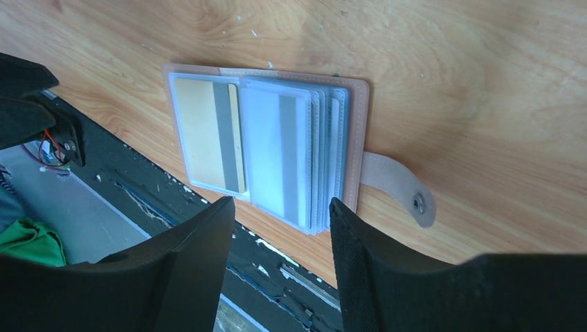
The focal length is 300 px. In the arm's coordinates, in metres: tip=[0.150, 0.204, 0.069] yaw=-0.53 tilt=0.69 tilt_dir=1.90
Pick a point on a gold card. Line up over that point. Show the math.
Gold card: pixel (204, 135)
Where the gripper would land: (313, 175)
Error right in the image ≈ -0.096 m
Error up in the image ≈ 0.006 m
Image right, in the arm's axes = (cos(yaw), sin(yaw)) = (cos(-0.53), sin(-0.53)) = (0.863, -0.506)
Image up, in the arm's axes = (-sin(yaw), cos(yaw)) = (0.506, 0.863)
Move = error right * image right + error up * image up = -0.096 * (0.863, -0.506) + 0.006 * (0.506, 0.863) = (-0.080, 0.054) m
Goal = tip + move = (0.150, 0.204) + (-0.080, 0.054) = (0.070, 0.258) m
Distance to move = sqrt((-0.080)^2 + 0.054^2) = 0.097 m
Lined up already (within 0.02 m)? 0.097 >= 0.02, so no
